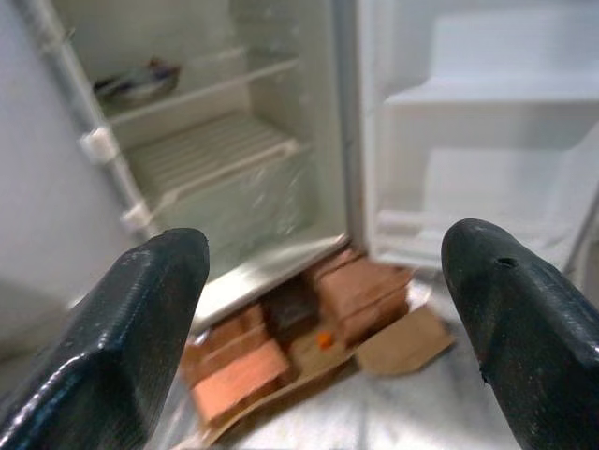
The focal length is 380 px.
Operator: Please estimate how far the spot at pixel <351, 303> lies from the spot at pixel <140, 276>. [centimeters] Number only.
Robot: 82.8
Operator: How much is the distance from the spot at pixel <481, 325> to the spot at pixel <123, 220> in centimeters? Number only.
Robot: 59.9
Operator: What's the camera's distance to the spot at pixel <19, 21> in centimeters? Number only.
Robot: 42.1
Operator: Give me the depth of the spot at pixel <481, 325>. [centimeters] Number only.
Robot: 8.1
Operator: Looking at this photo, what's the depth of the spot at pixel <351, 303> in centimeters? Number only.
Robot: 86.7
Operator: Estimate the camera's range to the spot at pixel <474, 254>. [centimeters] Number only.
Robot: 8.6
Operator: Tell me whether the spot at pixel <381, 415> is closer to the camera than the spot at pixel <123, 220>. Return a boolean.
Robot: false
